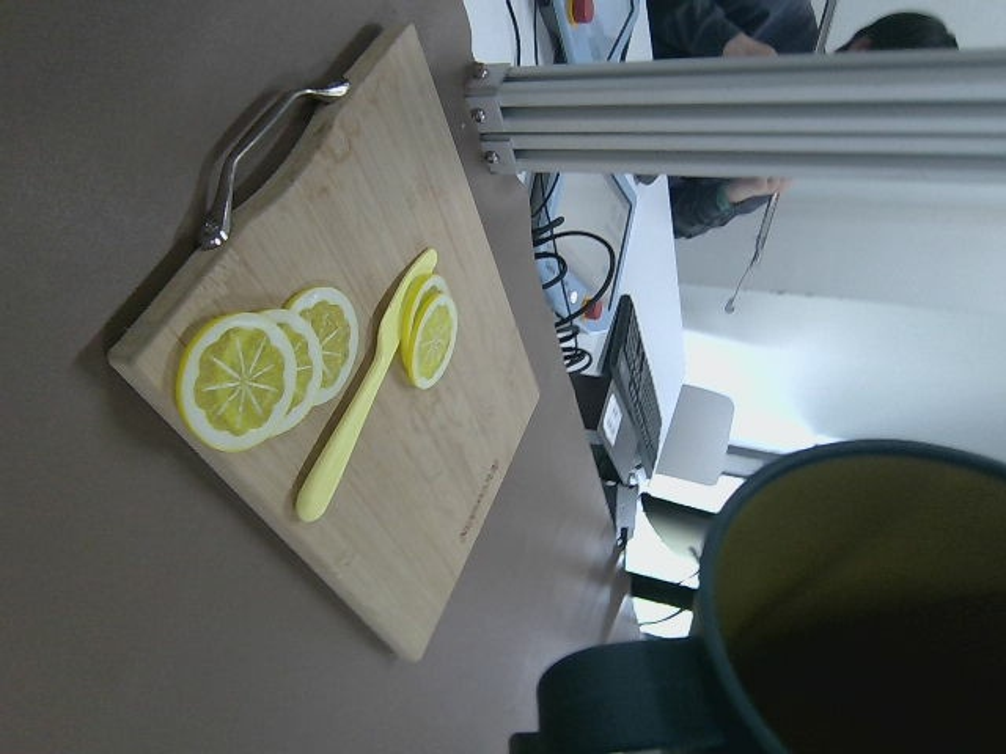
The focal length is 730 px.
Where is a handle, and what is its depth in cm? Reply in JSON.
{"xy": [316, 494], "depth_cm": 36.2}
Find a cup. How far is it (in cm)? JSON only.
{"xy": [851, 624], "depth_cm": 15.9}
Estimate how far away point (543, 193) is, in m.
0.72
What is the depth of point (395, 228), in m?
0.40
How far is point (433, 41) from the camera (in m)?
0.43
